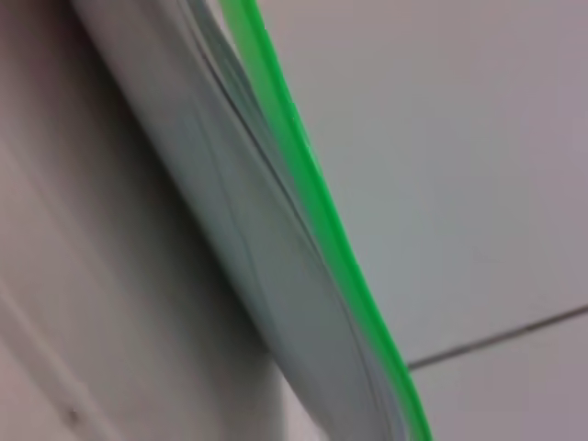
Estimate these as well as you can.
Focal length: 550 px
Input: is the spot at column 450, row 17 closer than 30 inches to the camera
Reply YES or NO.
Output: YES
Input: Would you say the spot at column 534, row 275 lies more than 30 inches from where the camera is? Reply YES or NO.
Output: NO
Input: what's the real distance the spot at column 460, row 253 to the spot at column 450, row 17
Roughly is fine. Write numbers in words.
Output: seven inches
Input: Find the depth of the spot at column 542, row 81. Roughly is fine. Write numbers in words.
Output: sixteen inches
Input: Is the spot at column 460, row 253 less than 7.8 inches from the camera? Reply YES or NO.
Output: NO
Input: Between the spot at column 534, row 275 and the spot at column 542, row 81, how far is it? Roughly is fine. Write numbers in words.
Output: six inches
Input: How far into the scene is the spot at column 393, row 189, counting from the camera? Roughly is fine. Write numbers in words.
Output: sixteen inches
